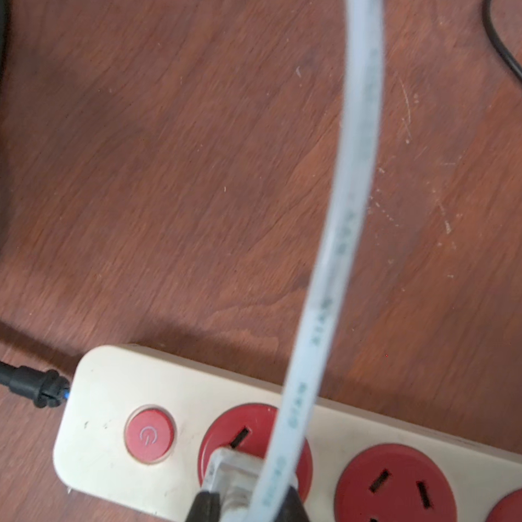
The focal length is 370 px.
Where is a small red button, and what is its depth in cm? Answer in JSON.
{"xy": [148, 435], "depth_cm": 11.7}
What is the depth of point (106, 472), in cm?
11.8
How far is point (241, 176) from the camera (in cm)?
15.3
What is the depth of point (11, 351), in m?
0.147
